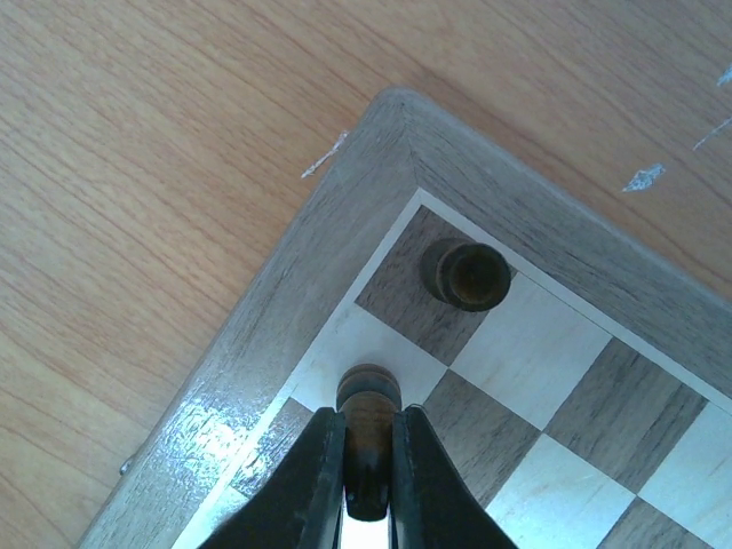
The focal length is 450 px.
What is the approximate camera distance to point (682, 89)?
0.436 feet

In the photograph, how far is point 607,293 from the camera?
11.3 cm

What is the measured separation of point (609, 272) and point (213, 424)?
0.364 ft

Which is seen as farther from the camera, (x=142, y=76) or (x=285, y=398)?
(x=142, y=76)

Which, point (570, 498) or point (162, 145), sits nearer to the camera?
point (570, 498)

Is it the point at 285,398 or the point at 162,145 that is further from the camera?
the point at 162,145

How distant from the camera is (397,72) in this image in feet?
0.45

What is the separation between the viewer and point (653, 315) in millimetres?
112

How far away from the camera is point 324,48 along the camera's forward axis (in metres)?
0.14

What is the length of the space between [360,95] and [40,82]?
0.10 m

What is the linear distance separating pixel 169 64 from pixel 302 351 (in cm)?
10.0

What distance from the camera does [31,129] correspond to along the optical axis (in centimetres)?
14.3

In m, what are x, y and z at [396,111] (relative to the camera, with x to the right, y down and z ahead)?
(0.007, -0.041, 0.113)

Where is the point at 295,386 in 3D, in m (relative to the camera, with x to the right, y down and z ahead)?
(-0.019, 0.030, 0.119)

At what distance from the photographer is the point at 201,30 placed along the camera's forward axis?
0.14 meters

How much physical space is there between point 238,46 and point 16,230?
0.309 ft

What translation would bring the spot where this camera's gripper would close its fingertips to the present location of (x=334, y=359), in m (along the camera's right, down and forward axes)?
(-0.009, -0.011, 0.023)

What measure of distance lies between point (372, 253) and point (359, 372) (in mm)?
31

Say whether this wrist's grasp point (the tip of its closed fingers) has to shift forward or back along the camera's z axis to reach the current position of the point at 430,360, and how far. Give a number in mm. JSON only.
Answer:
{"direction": "forward", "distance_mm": 21}

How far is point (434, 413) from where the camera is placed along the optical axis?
0.12 meters

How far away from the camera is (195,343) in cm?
14.5

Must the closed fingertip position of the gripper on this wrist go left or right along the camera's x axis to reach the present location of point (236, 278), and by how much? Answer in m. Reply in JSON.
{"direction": "left", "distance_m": 0.043}

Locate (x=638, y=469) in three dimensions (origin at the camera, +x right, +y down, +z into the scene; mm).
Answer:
(71, 51, 115)

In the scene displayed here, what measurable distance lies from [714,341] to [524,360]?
0.05 metres

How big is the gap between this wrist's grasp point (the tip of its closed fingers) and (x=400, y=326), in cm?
3.0
